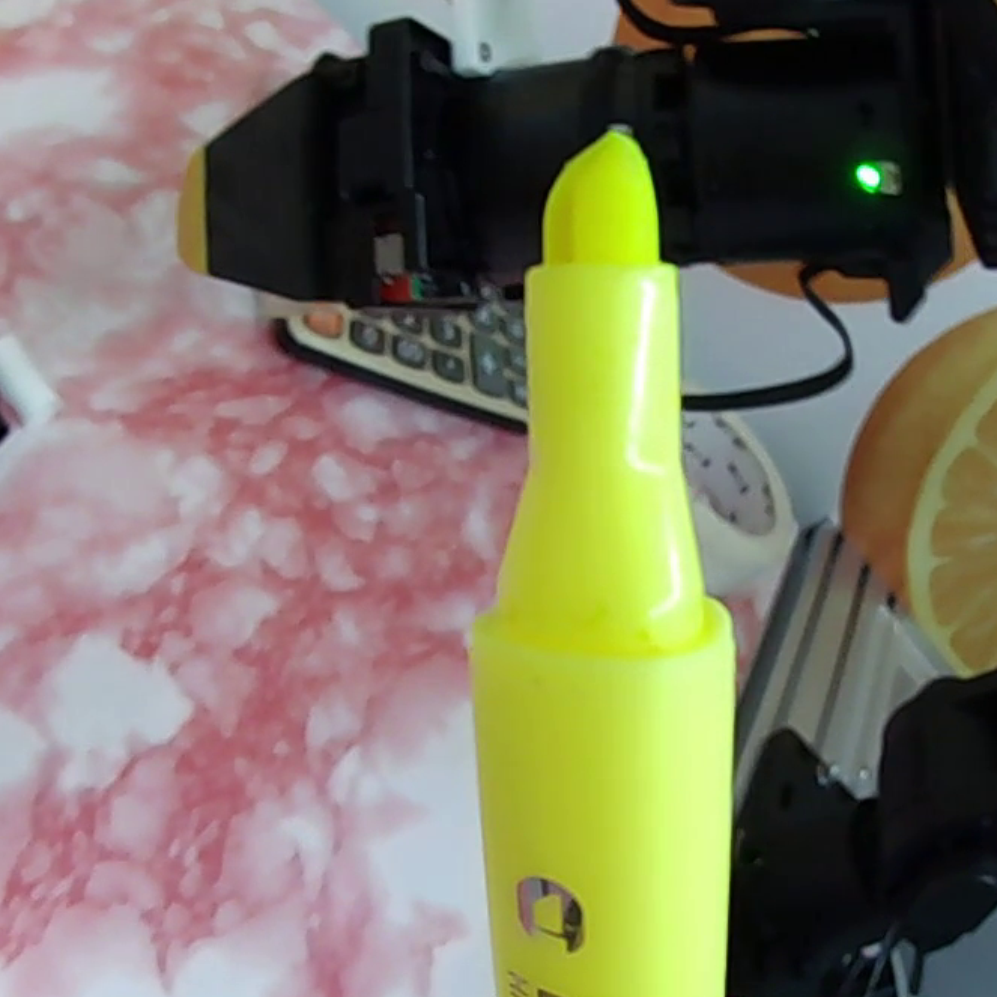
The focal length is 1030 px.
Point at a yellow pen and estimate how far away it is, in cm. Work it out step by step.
Position in the image: (600, 659)
Edge pixels: (475, 718), (731, 718)
Size in pixels = 731 - 475 = 256 px
Real size ≈ 1.4 cm
Depth = focal length × real size / size in pixels = 1030 × 1.4 / 256 = 5.6 cm
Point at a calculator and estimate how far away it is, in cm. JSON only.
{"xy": [453, 358], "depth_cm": 44.8}
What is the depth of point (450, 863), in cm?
33.2
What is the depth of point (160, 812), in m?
0.267
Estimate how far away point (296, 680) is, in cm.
32.6
